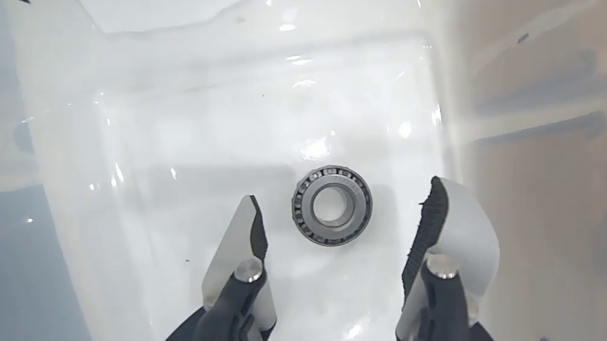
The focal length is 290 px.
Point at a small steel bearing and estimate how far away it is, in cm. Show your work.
Location: (341, 230)
Edge pixels: (332, 165), (332, 246)
Apparent size = 246 - 165 = 81 px
Real size ~ 4.0 cm
Depth = focal length * real size / apparent size = 290 * 4.0 / 81 = 14.3 cm
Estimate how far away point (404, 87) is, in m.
0.150
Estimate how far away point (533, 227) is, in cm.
11.4
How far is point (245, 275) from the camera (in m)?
0.087
